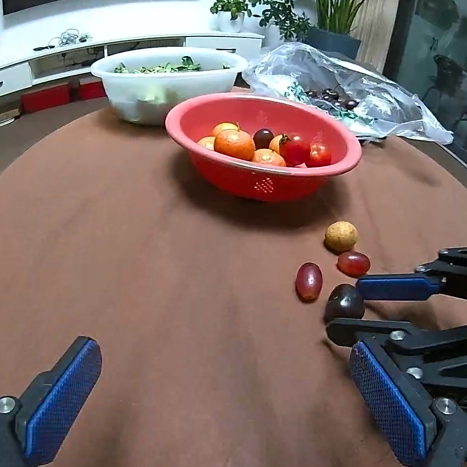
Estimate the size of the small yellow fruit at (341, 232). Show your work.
Physical size ≈ 2.6 cm
Edge pixels: (341, 221), (341, 252)
Size in the image = 252 - 221 = 31 px
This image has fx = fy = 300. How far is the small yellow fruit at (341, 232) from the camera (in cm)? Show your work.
Distance from the camera = focal length × physical size / size in the image = 300 × 2.6 / 31 = 25.2 cm
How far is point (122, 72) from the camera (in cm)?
41.8
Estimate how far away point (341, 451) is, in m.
0.137
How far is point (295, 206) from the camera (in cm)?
28.7
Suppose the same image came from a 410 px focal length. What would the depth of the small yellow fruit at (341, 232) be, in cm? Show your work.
Distance from the camera = focal length × physical size / size in the image = 410 × 2.6 / 31 = 34.4 cm
